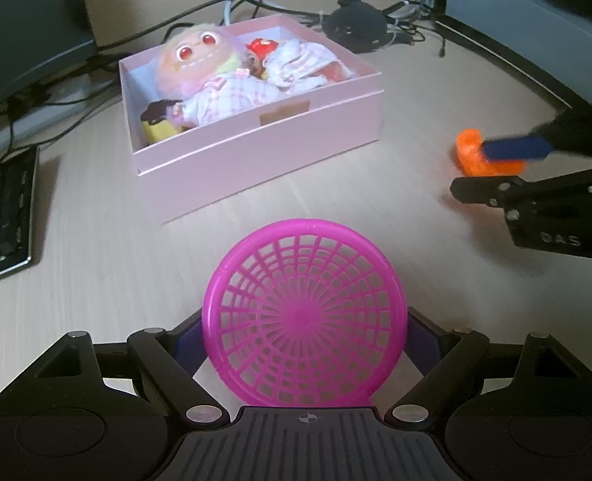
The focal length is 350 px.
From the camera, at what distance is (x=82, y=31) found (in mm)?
260

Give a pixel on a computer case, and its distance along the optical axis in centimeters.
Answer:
[540,12], 28.7 centimeters

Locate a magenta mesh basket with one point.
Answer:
[306,317]

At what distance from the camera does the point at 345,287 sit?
135 millimetres

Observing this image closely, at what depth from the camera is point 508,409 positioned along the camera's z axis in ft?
0.182

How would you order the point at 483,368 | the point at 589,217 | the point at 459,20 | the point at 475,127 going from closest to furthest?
the point at 483,368 < the point at 589,217 < the point at 475,127 < the point at 459,20

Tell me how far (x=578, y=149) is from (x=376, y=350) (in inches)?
7.30

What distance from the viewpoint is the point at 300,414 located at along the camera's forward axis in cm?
6.3

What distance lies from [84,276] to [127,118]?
0.122 metres

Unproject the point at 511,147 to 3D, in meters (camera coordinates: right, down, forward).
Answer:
(0.148, -0.063, 0.201)

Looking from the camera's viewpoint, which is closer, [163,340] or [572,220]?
[163,340]

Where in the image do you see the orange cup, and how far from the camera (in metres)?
[467, 148], 0.241 metres

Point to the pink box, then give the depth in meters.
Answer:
(254, 139), 0.237 meters

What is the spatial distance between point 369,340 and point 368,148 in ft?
0.674

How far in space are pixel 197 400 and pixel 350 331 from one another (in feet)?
0.252

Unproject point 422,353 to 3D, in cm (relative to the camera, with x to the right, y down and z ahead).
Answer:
(4.5, 4.0, 11.5)

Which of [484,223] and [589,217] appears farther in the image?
[484,223]

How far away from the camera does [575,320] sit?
7.20 inches

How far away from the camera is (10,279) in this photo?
226mm

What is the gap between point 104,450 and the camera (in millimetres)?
47

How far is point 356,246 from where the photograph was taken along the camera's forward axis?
13.3cm
